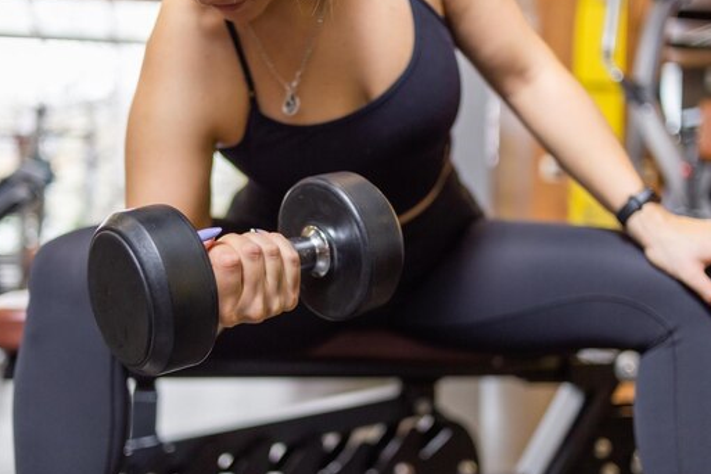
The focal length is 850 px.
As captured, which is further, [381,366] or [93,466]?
[381,366]

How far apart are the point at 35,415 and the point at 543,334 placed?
509 millimetres

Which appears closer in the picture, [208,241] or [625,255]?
[208,241]

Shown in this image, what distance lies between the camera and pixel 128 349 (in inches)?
20.2

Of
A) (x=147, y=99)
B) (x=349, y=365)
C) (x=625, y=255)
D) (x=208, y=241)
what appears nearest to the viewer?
(x=208, y=241)

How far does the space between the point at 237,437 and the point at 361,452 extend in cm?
16

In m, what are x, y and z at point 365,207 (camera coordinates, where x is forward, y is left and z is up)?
(0.59, -0.01, 0.02)

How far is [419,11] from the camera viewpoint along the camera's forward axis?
80cm

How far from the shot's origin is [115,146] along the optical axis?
74 cm

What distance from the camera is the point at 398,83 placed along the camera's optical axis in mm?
780

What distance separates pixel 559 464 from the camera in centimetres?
111

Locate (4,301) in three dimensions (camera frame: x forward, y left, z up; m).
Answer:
(1.09, 0.46, -0.08)

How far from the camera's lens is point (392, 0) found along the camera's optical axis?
2.58 feet

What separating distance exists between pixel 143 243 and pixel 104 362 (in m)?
0.27

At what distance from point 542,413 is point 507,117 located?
1028mm

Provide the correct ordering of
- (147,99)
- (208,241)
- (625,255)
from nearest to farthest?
(208,241) < (147,99) < (625,255)

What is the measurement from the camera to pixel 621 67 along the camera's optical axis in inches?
139

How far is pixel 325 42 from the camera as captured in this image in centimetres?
74

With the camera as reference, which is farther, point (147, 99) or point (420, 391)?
point (420, 391)

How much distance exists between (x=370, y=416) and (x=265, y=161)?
1.60 feet

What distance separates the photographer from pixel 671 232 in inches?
32.7

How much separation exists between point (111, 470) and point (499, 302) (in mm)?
419

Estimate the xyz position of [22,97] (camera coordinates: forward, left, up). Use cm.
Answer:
(70, 28, 12)
